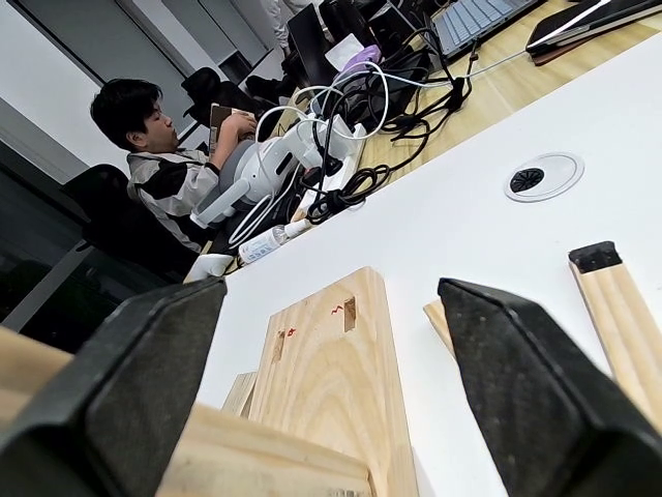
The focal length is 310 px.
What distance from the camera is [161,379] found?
0.217ft

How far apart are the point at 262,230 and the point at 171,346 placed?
0.535 metres

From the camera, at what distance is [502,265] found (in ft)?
0.803

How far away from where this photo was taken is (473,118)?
41.6 centimetres

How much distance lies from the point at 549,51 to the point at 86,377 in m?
0.556

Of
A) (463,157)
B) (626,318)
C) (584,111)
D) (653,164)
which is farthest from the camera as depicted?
(463,157)

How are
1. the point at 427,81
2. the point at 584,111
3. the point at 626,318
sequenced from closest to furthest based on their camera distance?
the point at 626,318 < the point at 584,111 < the point at 427,81

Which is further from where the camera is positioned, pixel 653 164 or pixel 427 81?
pixel 427 81

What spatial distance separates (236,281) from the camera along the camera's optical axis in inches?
21.75

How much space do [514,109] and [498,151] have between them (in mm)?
88

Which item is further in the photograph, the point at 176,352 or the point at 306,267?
the point at 306,267

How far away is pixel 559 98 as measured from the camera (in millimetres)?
322

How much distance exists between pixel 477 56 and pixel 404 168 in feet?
0.759

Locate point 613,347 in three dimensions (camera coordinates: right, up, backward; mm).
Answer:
(147, -41, -162)

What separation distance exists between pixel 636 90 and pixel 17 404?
0.429 metres

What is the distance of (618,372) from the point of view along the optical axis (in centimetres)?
15.5

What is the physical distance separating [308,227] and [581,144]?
358 millimetres

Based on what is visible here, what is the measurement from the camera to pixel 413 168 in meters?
0.434

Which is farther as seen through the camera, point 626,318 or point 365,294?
point 365,294

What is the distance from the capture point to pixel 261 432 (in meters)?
0.134

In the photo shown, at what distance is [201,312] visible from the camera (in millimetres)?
83

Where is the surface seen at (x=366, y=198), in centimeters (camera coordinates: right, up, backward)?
(5.1, 9.8, -44.6)

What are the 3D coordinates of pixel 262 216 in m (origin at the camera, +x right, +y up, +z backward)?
(-0.135, 0.099, -0.615)
